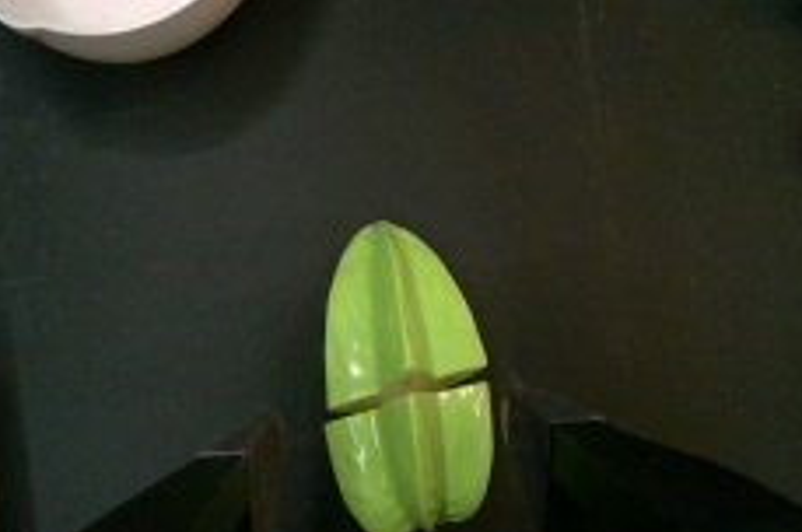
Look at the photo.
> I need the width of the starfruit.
approx. 51 millimetres
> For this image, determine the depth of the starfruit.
approx. 156 millimetres
